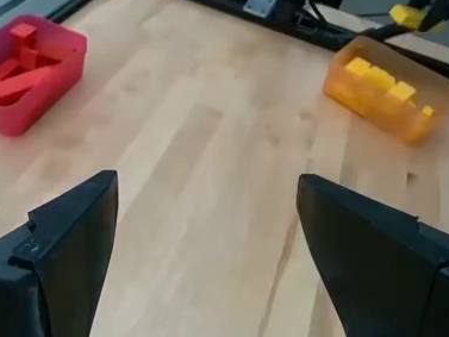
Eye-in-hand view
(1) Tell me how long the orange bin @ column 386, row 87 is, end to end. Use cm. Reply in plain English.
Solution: Roughly 19.1 cm.
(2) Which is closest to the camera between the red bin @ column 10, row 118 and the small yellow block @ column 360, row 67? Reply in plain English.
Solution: Going with the red bin.
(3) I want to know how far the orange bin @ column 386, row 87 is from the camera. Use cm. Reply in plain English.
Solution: It's roughly 60.4 cm from the lens.
